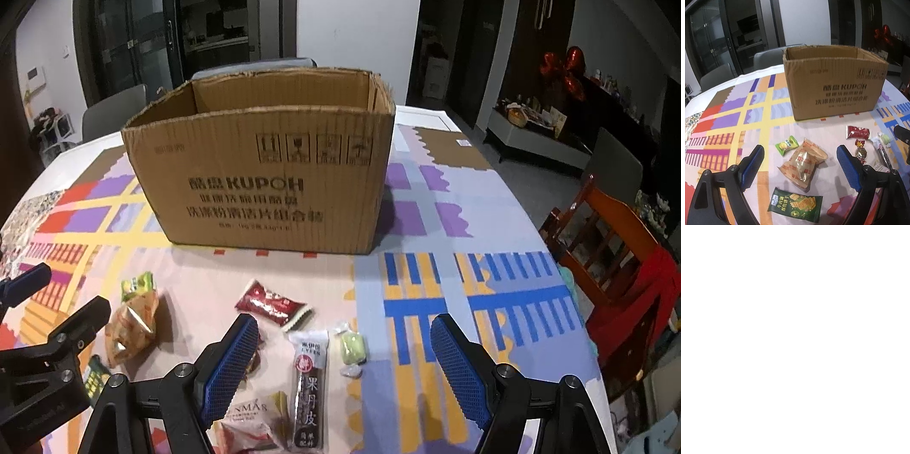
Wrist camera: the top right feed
is the small green candy at (786, 145) closer than 10 centimetres to the camera -> no
Can you tell how much farther the camera is from the spot at pixel (766, 74) than from the spot at pixel (812, 129)? -> by 29.1 centimetres
the whole dark green cracker packet at (795, 204) or the cardboard box at (834, 85) nearer to camera -> The whole dark green cracker packet, by the look of it.
Need the closer of the spot at pixel (848, 147) and the gold foil sweet at (860, 150) to the camera. -> Closer: the gold foil sweet at (860, 150)
What's the distance from my viewpoint to the tabletop at (720, 96)? -> 45.5 centimetres.
I want to know how far the spot at pixel (779, 121) is from the camera. -> It's roughly 27.8 centimetres from the lens.
Which is closest to the camera between the spot at pixel (776, 83) and the spot at pixel (806, 35)? -> Looks like the spot at pixel (776, 83).
Tell me how far into the scene the spot at pixel (752, 157) sits, measured from the camera. -> Looks like 8.6 centimetres.
